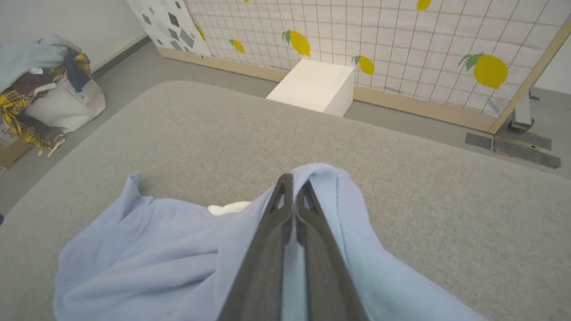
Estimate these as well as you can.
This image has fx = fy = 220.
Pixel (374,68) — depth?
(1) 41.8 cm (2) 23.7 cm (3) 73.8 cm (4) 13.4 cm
(3)

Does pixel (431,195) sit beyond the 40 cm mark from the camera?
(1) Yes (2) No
(2)

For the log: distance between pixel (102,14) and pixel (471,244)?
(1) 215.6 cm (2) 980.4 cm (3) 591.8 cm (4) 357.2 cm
(1)

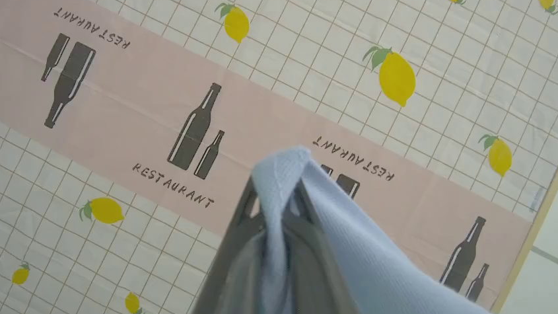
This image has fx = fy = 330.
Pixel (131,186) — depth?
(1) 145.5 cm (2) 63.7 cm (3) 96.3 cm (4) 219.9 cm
(2)

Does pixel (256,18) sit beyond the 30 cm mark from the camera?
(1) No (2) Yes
(2)

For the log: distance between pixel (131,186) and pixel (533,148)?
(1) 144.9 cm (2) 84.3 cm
(2)

